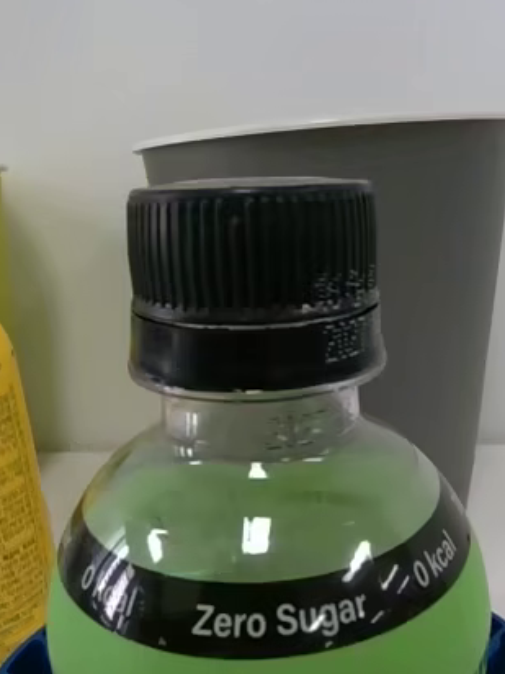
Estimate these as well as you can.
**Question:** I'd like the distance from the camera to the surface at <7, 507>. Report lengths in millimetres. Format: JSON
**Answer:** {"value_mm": 246}

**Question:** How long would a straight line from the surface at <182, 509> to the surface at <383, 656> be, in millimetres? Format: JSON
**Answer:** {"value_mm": 35}

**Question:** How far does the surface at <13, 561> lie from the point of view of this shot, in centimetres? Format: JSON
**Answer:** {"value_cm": 24.9}

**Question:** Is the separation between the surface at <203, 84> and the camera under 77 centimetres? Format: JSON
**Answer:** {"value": true}

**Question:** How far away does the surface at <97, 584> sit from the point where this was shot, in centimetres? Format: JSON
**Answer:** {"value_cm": 9.1}

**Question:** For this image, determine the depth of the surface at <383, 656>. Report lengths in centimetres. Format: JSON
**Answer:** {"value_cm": 8.3}

